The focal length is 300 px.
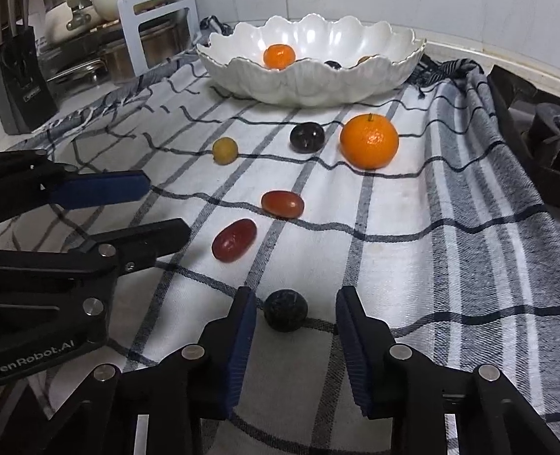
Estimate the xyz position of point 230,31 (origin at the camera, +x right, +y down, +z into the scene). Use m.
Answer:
(-0.098, -0.362, 0.477)

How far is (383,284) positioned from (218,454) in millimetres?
121

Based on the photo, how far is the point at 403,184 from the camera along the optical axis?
8.33 inches

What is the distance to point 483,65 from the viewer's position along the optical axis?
0.35m

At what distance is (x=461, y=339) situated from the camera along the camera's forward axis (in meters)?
0.12

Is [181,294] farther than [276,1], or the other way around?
[276,1]

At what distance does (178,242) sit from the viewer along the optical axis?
0.464ft

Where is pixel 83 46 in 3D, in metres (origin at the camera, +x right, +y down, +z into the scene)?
(-0.512, -0.450, 0.552)

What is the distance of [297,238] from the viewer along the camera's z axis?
0.19 metres

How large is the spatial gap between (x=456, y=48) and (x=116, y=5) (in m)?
0.58

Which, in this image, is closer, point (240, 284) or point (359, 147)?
point (240, 284)

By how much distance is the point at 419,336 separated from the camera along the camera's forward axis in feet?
0.42

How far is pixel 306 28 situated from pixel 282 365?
47.3cm

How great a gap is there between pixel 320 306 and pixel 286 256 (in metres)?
0.04

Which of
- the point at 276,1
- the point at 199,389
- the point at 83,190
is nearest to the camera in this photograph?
the point at 199,389

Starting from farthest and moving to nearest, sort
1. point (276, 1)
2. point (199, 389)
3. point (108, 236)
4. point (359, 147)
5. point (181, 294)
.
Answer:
point (276, 1), point (359, 147), point (181, 294), point (108, 236), point (199, 389)

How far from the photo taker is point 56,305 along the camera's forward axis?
0.07 meters

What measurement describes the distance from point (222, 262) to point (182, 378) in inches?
4.53

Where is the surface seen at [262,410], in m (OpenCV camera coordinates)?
(-0.009, 0.083, 0.120)

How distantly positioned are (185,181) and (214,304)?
4.73 inches

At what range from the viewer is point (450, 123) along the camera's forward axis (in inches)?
9.79

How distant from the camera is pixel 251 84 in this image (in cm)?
26.6

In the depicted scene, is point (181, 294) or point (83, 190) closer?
point (83, 190)
